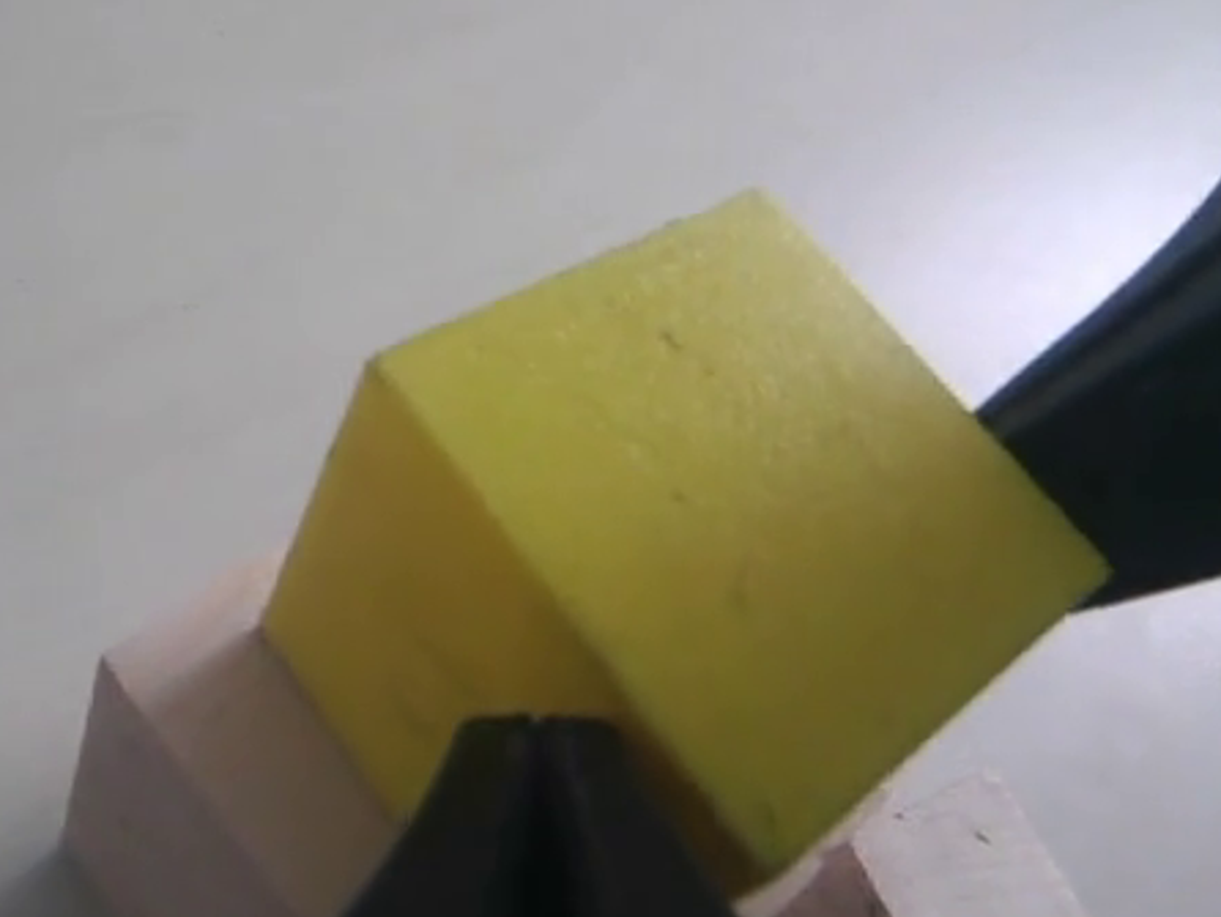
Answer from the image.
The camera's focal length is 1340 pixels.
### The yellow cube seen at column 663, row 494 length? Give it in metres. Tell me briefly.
Looks like 0.08m.

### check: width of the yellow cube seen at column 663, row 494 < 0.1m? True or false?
true

